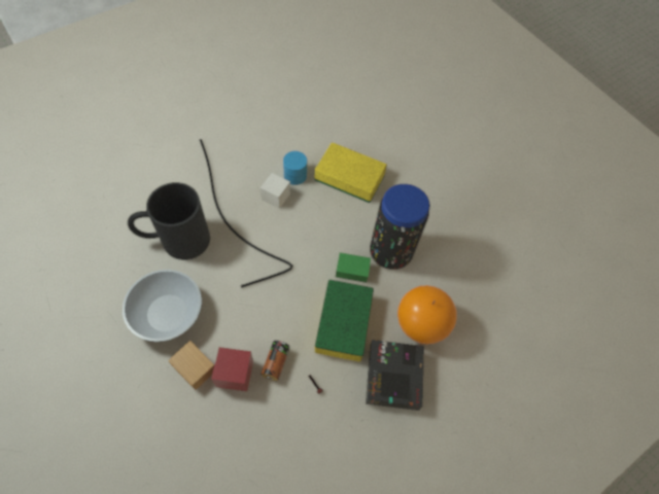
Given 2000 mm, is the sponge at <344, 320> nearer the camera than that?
Yes
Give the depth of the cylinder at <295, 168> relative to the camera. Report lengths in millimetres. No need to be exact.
856
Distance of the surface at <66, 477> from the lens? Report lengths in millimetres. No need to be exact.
661
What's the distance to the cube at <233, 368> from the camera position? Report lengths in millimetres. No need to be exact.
693
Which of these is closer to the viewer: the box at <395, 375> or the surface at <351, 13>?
box at <395, 375>
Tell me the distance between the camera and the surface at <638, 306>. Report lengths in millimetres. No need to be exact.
815
